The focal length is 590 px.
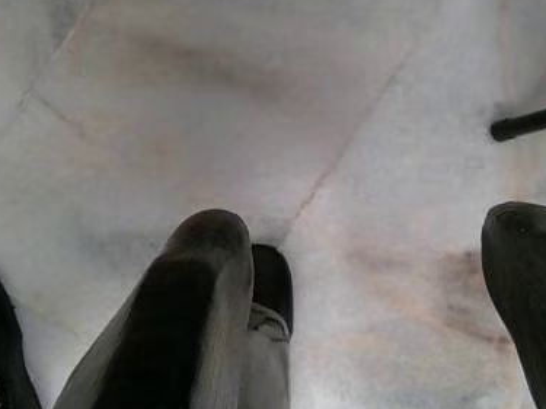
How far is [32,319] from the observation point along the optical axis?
64.2 cm

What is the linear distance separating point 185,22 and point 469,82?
1.065 feet

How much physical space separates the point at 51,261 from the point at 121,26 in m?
0.265

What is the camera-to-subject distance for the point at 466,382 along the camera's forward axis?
25.04 inches

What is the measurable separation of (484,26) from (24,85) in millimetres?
517

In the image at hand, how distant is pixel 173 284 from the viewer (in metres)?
0.071

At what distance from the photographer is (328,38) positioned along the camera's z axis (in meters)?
0.646

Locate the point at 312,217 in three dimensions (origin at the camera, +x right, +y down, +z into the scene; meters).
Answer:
(0.044, 0.014, 0.640)

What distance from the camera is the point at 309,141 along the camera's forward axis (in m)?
0.642

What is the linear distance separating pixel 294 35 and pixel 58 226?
330mm

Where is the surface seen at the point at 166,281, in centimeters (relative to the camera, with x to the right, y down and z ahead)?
(-1.3, 0.9, 7.2)

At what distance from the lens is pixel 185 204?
64.0 cm

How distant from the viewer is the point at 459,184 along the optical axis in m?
0.642

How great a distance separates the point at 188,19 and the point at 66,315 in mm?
346

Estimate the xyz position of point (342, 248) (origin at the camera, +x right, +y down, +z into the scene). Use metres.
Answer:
(0.077, 0.048, 0.640)

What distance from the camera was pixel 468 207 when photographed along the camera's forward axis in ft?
2.103

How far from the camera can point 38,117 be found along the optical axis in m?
0.648

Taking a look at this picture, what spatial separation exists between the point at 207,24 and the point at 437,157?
0.296m
